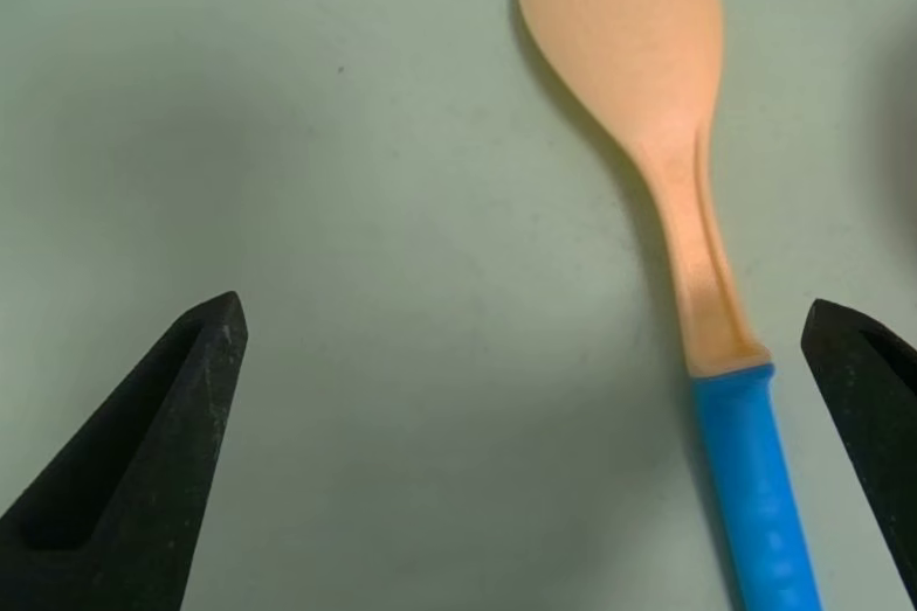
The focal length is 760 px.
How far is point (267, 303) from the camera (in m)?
0.167
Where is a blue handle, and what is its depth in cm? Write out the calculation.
Pixel: (732, 397)
Opposite edges: (733, 565), (806, 550)
Size in the image = sqrt((806 - 733)^2 + (565 - 550)^2) = 75 px
Actual size: about 1.5 cm
Depth = focal length * actual size / size in the image = 760 * 1.5 / 75 = 15.2 cm
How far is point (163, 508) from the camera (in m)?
0.088
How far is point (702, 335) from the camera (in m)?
0.152
